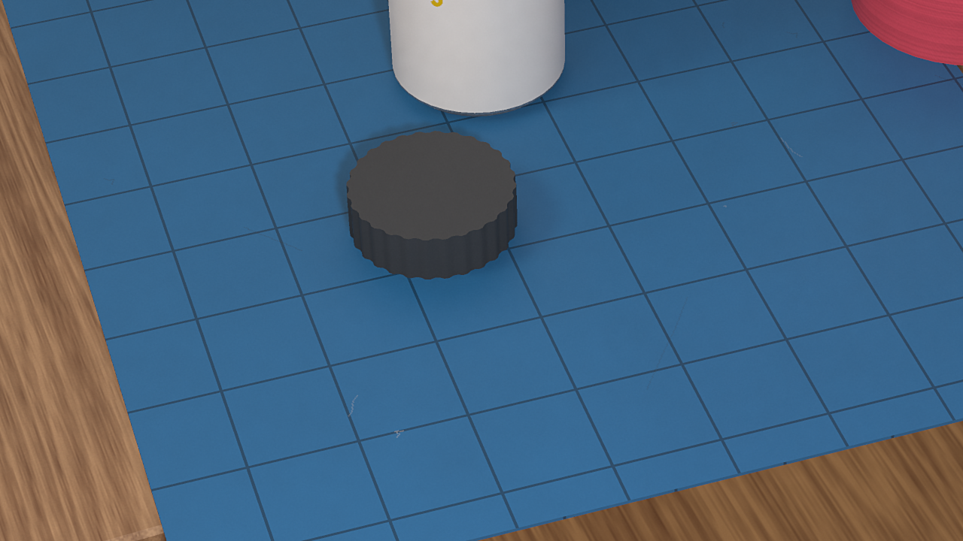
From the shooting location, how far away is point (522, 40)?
102.8 cm

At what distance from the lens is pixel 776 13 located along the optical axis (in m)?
1.093

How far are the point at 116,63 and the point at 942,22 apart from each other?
1.040 ft

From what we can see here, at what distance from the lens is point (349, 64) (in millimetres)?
1078

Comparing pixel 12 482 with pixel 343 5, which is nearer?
pixel 12 482

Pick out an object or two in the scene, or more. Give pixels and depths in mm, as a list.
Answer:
- cap [432,204]: 985 mm

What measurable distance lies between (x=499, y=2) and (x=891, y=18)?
16.0cm

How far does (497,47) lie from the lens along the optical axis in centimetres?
102.6

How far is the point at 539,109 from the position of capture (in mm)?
1053

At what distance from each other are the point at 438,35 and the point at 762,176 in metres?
0.129

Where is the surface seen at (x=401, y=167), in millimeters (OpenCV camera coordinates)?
(-29, -37, 1001)

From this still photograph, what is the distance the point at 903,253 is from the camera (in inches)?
38.83

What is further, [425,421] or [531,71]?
[531,71]

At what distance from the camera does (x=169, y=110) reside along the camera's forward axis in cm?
106.0

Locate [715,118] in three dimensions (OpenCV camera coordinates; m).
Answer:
(0.087, -0.057, 1.046)

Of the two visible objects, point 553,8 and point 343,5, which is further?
point 343,5

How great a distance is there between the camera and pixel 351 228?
0.998m

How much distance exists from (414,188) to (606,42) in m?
0.130
